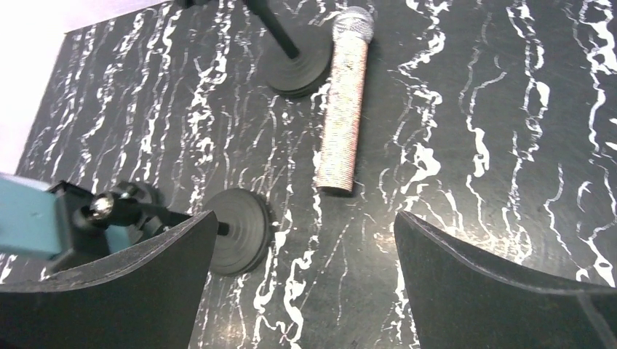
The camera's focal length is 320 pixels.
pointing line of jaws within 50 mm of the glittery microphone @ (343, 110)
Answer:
no
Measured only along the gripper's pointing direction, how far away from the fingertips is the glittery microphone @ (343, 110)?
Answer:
20.4 cm from the fingertips.
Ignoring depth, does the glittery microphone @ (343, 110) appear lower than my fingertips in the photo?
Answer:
No.
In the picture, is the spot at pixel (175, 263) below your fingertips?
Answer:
Yes.
